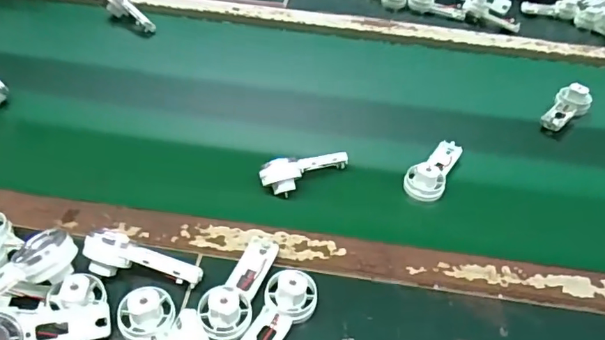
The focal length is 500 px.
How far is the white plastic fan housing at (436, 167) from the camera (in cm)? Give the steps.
Edges: (445, 140), (417, 200)
True span ~ 6.9 cm
Span in the image = sqrt((445 - 417)**2 + (200 - 140)**2) = 66 px
Depth = focal length * true span / span in the image = 500 * 6.9 / 66 = 52.3 cm
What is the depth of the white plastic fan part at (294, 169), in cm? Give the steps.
Edges: (258, 172), (348, 163)
True span ~ 8.9 cm
Span in the image = sqrt((348 - 258)**2 + (172 - 163)**2) = 90 px
Depth = focal length * true span / span in the image = 500 * 8.9 / 90 = 49.4 cm
